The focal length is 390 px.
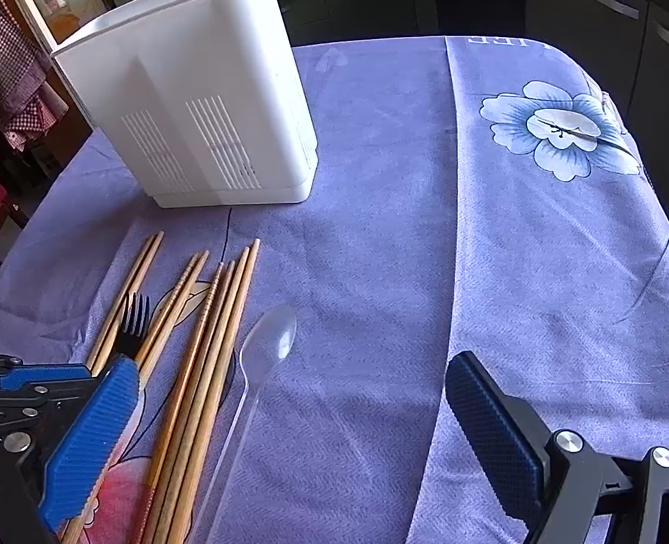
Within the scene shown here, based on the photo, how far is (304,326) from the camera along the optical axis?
0.214 meters

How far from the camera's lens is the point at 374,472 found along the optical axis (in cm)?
16.4

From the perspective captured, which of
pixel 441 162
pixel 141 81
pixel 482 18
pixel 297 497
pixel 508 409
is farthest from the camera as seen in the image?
pixel 482 18

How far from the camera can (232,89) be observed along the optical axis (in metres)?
0.190

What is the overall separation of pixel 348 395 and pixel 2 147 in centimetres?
256.1

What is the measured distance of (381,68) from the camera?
0.360m

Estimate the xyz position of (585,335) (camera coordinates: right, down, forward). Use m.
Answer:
(0.136, 0.035, 0.179)

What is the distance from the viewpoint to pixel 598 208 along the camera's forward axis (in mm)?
221

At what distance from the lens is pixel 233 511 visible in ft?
0.528

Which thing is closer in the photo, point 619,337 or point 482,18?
point 619,337

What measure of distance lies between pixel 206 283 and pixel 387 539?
0.184 meters

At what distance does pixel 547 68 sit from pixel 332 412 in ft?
1.247

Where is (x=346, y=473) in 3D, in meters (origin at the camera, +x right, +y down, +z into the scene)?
(0.008, 0.093, 0.166)

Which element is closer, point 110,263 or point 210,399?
point 210,399

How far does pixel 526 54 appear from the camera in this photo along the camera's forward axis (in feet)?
1.131

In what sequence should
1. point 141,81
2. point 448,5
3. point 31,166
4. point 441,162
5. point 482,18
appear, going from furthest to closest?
point 31,166, point 448,5, point 482,18, point 441,162, point 141,81

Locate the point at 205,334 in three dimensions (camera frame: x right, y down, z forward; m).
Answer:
(-0.074, 0.037, 0.218)

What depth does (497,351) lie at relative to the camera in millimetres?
185

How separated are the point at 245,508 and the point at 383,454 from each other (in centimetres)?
7.1

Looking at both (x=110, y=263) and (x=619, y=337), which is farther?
(x=110, y=263)

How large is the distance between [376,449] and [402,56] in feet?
1.226

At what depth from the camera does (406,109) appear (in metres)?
0.312

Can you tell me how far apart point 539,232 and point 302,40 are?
1.674m
